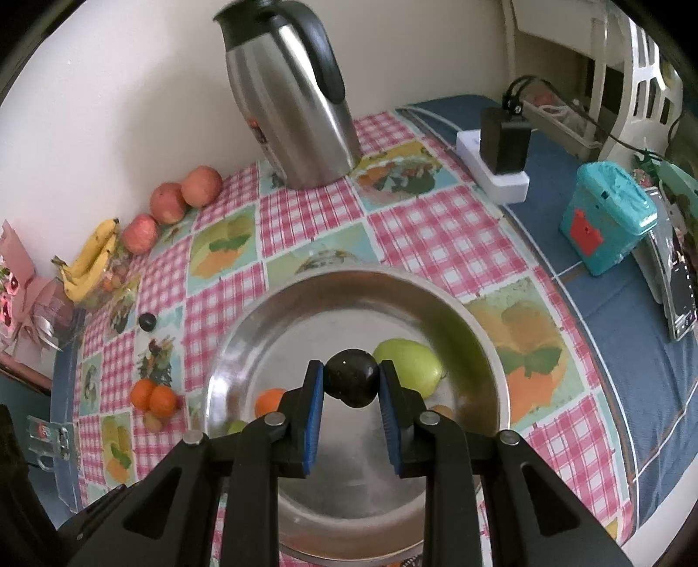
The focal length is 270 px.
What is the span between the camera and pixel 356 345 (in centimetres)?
21.7

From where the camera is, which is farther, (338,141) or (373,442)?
(338,141)

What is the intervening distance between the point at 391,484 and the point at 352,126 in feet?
1.255

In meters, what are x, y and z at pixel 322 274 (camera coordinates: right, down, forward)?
(-0.021, -0.021, 0.219)

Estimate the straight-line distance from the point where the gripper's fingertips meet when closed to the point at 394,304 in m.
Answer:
0.097

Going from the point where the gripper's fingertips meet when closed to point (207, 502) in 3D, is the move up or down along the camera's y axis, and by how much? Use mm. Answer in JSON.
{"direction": "down", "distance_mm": 21}

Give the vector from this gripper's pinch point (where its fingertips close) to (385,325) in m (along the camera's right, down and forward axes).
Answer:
(0.029, -0.016, 0.086)

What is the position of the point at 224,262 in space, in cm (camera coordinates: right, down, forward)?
(-15.5, -4.7, 30.6)

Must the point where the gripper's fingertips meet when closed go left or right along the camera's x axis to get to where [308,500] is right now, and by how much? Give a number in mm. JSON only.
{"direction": "left", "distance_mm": 33}

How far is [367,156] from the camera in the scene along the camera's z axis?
0.333 metres

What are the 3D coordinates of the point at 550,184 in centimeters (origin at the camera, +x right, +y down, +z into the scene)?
(24.9, -14.2, 23.6)

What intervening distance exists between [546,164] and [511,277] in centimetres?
20.8

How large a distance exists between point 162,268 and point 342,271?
0.322 m

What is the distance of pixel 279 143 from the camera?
0.268m

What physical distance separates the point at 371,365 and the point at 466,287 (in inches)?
5.48

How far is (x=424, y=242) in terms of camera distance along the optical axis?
24.4cm

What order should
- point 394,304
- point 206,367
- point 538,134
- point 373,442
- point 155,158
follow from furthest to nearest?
point 155,158
point 538,134
point 206,367
point 394,304
point 373,442

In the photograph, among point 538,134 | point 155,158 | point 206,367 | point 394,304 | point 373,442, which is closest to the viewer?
point 373,442

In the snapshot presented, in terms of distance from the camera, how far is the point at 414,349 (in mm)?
170

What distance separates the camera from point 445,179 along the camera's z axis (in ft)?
0.899

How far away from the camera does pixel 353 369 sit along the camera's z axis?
0.374 ft

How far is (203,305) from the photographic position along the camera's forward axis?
288 millimetres

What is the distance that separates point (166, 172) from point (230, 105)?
17.3cm

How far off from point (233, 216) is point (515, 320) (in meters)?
0.369

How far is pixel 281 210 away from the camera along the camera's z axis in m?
0.320

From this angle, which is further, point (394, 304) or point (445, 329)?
point (394, 304)

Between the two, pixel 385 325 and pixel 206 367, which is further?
pixel 206 367
